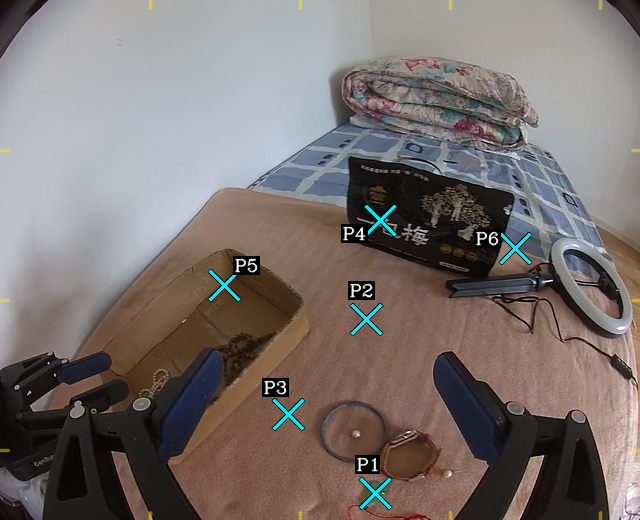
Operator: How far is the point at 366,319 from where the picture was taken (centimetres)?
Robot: Looks like 33.1 centimetres.
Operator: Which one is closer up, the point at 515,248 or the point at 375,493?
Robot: The point at 375,493.
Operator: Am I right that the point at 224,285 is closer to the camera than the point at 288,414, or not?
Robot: No
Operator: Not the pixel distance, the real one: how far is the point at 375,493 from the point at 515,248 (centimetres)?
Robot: approx 47.8 centimetres
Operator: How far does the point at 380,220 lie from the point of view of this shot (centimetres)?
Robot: Maybe 37.6 centimetres.
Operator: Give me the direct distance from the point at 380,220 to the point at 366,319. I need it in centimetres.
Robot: ~14.7 centimetres
